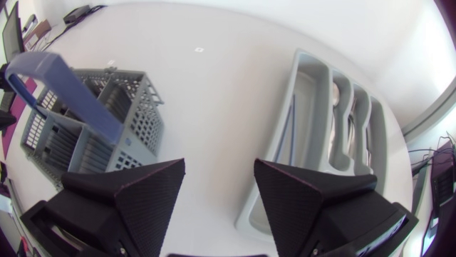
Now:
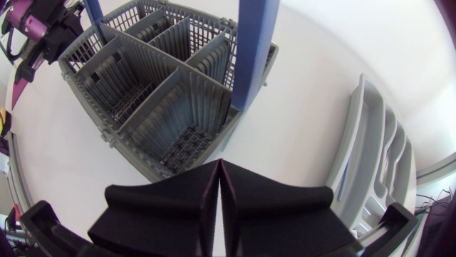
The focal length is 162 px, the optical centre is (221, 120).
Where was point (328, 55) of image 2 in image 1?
[262, 42]
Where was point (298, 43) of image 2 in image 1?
[227, 40]
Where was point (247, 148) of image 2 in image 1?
[175, 151]
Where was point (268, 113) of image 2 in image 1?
[192, 116]
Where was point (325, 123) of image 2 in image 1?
[258, 110]
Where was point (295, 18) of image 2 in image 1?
[227, 17]
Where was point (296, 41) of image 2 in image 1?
[225, 39]
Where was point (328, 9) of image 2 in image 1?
out of view
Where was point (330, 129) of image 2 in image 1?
[265, 114]
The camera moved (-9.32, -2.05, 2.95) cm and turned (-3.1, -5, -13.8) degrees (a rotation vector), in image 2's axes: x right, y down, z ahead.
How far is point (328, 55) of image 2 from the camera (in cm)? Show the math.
In image 1: (262, 42)
Lens distortion: too large to triangulate
Depth ≈ 33.9 cm
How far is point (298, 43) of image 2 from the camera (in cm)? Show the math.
In image 1: (227, 40)
Lens distortion: too large to triangulate
Depth ≈ 33.6 cm
